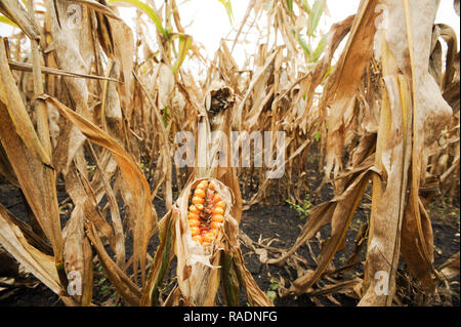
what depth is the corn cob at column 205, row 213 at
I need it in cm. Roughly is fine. It's roughly 34 cm from the lens.
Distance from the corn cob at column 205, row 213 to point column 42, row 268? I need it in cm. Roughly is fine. My estimate is 20 cm.
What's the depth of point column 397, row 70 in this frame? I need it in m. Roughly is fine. Looks like 0.28 m.
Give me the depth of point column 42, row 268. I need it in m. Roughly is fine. The depth is 0.30 m.
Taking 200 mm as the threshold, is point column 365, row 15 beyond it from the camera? yes
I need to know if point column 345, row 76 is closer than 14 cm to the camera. no
